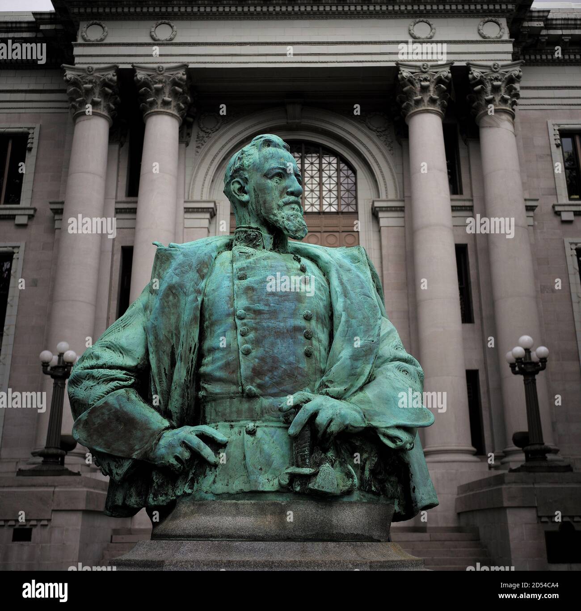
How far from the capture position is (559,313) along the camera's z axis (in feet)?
70.1

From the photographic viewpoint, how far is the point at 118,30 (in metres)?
21.7

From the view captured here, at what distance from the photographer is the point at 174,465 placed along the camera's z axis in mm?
2543

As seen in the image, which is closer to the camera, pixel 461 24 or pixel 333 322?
pixel 333 322

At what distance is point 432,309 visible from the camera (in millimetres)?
19188

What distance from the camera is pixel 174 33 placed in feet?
71.2

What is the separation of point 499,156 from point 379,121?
467cm

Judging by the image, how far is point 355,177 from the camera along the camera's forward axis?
23.6 meters

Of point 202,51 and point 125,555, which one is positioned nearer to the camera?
point 125,555

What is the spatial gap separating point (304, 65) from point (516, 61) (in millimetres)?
6450

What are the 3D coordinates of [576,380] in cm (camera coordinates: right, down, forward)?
(852, 224, 2058)

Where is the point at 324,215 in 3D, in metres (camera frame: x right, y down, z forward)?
(1.15, -3.03, 23.16)

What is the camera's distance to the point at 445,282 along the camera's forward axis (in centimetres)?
1936

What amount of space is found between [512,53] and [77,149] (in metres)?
14.2

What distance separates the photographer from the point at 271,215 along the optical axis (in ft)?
10.3

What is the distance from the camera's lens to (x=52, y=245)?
73.4ft

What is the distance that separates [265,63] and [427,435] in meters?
12.3

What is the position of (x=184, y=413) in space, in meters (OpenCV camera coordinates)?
(-0.44, 0.44, 2.84)

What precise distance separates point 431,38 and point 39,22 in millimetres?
12793

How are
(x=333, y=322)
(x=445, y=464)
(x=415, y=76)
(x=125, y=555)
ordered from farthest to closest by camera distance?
(x=415, y=76) → (x=445, y=464) → (x=333, y=322) → (x=125, y=555)

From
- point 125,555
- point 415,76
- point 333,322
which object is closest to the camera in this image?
point 125,555

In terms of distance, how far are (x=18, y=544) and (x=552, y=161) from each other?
1949 centimetres
